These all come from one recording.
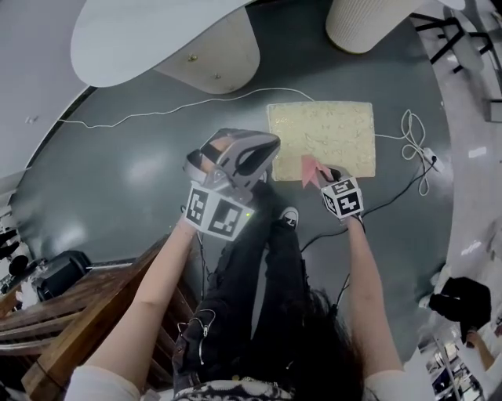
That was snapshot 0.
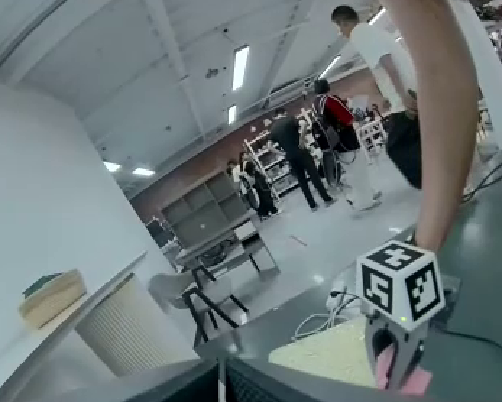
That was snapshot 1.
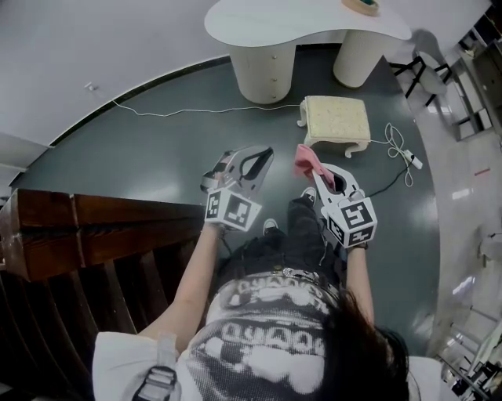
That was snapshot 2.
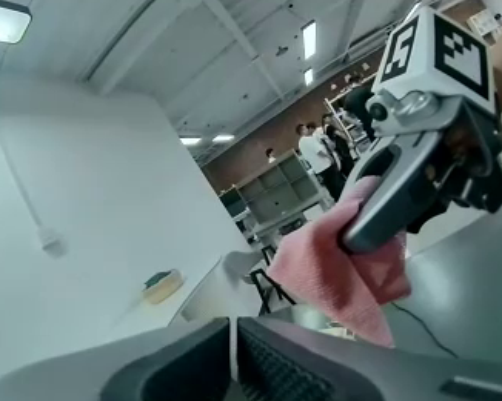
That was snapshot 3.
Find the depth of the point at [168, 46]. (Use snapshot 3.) 2.06 m
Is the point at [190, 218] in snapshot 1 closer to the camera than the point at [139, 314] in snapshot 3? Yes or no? no
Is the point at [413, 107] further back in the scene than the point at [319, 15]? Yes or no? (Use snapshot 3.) no
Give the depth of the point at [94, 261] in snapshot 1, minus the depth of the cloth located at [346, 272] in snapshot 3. 0.96 m
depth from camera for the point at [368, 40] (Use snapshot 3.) 4.47 m
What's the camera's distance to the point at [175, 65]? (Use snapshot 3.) 2.42 m
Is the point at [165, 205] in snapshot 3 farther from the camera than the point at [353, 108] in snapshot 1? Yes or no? no
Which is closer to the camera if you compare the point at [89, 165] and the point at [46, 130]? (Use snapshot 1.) the point at [46, 130]
